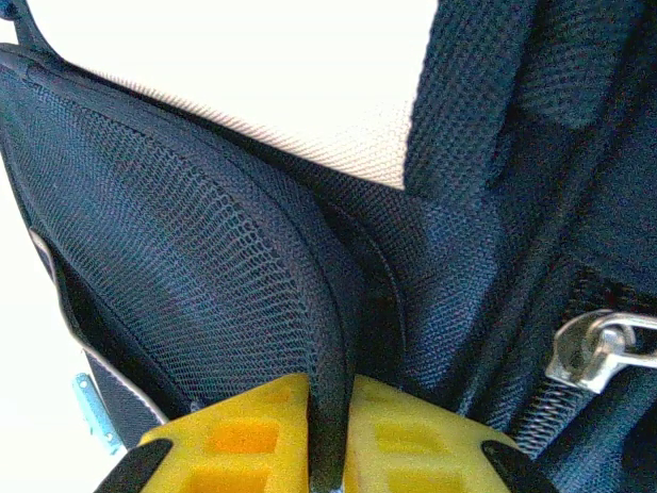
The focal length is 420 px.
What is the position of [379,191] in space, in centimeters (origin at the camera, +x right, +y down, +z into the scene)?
(0.9, -1.0, 7.7)

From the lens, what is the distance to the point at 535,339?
0.07 metres

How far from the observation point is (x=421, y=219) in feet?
0.24

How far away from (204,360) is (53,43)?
0.10 metres

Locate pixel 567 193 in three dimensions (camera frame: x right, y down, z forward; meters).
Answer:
(0.035, -0.008, 0.061)

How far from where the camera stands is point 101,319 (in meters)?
0.18

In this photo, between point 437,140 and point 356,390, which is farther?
point 356,390

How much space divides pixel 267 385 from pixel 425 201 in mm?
47

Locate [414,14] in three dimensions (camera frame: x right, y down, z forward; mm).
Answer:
(11, -29, 52)

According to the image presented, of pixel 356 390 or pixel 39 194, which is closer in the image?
pixel 356 390

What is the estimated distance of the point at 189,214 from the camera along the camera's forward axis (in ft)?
0.30

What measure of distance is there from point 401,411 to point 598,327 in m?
0.03

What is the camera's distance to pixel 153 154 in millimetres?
91

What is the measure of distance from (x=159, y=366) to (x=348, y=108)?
0.12 metres

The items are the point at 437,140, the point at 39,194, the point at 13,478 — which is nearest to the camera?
the point at 437,140

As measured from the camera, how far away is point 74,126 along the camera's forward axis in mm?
114

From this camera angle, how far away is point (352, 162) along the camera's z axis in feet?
0.23

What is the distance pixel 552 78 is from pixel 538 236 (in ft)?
0.08

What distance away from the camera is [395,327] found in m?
0.09

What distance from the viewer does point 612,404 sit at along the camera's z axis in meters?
0.07

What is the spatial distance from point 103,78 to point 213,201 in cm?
5.5

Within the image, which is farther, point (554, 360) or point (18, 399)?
point (18, 399)

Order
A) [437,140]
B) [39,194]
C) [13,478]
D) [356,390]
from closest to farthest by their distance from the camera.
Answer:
1. [437,140]
2. [356,390]
3. [39,194]
4. [13,478]
